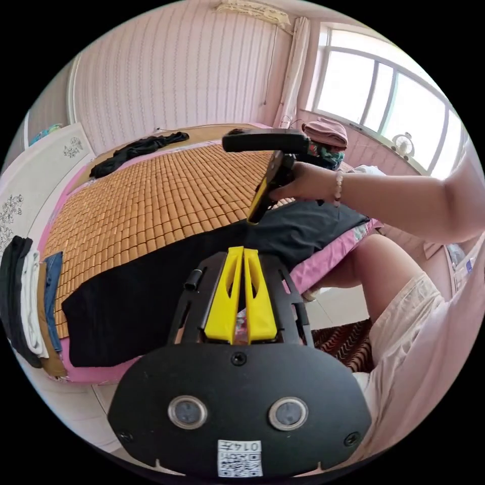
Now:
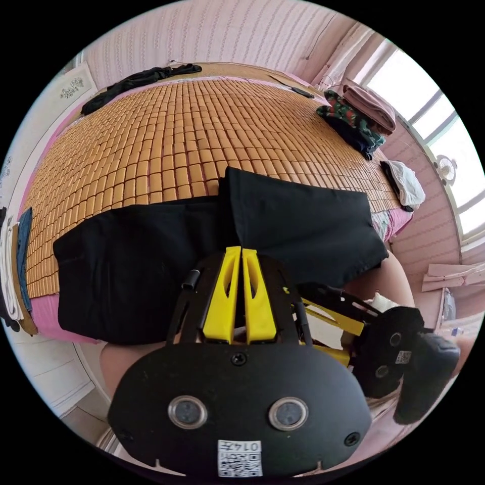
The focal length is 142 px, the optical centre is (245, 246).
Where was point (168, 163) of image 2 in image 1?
[210, 213]
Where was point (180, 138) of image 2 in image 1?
[208, 196]
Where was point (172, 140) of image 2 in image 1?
[204, 198]
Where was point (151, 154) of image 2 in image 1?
[194, 208]
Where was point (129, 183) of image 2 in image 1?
[185, 228]
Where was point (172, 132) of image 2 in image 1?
[200, 192]
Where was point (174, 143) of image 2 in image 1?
[207, 200]
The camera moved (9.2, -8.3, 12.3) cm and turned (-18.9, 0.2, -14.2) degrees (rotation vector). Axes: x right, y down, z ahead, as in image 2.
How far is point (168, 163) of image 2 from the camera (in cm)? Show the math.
In image 1: (210, 213)
Lens distortion: too large to triangulate
Depth by eye ≈ 23.5 cm
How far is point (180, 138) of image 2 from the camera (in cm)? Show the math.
In image 1: (208, 196)
Lens distortion: too large to triangulate
Depth by eye ≈ 26.1 cm
